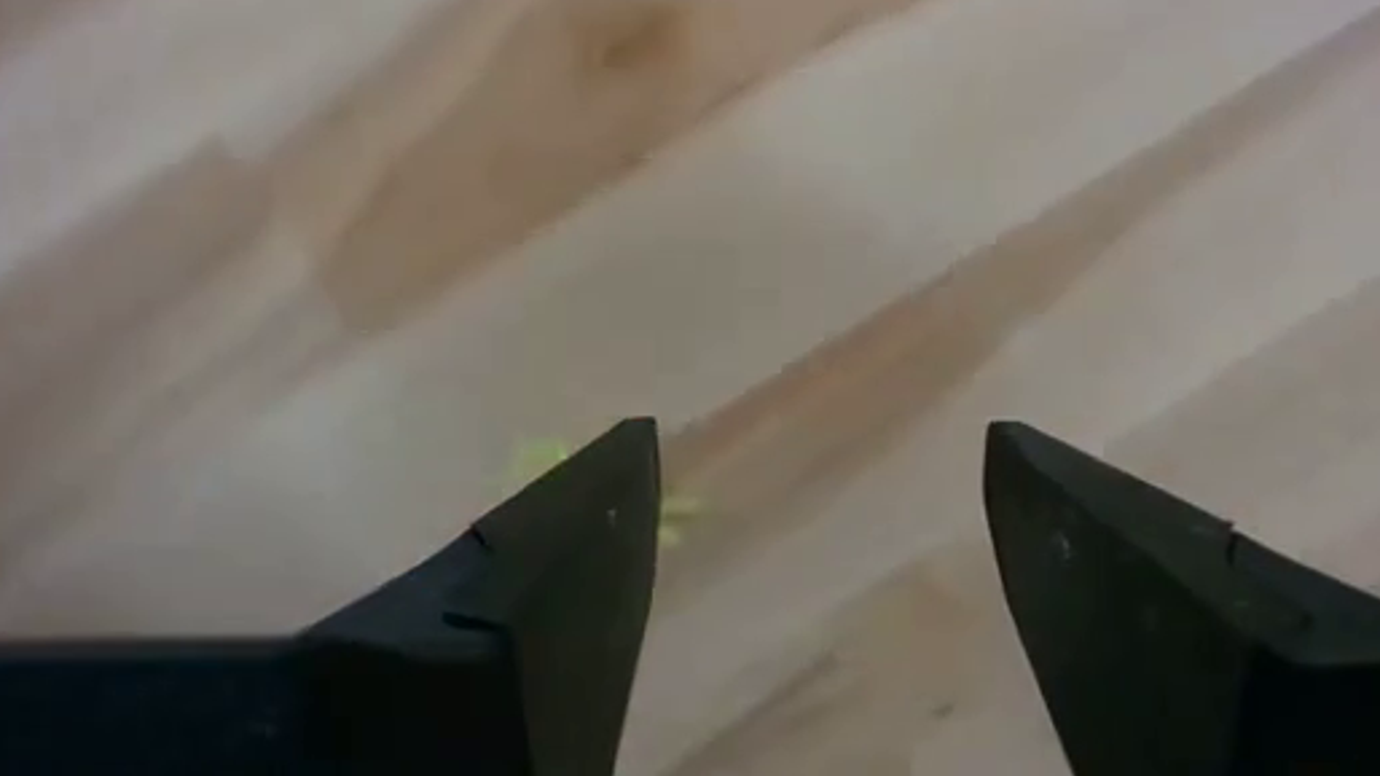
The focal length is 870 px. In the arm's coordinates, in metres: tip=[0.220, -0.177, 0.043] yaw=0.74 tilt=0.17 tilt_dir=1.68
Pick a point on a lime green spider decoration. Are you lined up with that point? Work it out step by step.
Lime green spider decoration: pixel (688, 508)
Where the gripper would land: (773, 350)
Gap right in the picture ≈ -0.016 m
Gap up in the picture ≈ -0.031 m
Picture right, in the arm's axes = (cos(yaw), sin(yaw)) = (cos(0.74), sin(0.74)) = (0.738, 0.674)
Picture up, in the arm's axes = (-sin(yaw), cos(yaw)) = (-0.674, 0.738)
Move = gap right × picture right + gap up × picture up = -0.016 × (0.738, 0.674) + (-0.031) × (-0.674, 0.738) = (0.009, -0.034) m
New position = tip + move = (0.220, -0.177) + (0.009, -0.034) = (0.229, -0.211) m
Length of the move = √(0.009² + (-0.034)²) = 0.035 m
Lined up (within 0.02 m)? 0.035 ≥ 0.02, so no
